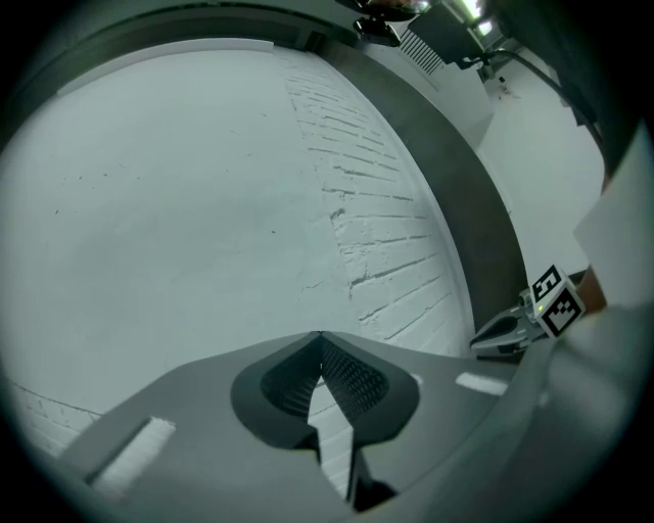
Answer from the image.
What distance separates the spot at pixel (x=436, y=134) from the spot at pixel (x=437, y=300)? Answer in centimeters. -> 56.6 centimeters.
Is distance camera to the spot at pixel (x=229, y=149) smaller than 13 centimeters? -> No.
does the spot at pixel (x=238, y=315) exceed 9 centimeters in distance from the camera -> Yes.
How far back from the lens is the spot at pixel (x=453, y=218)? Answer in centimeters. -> 41.9 centimeters.
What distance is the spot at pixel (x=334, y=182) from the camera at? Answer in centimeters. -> 30.4 centimeters.
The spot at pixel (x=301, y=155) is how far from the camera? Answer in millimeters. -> 284 millimeters.
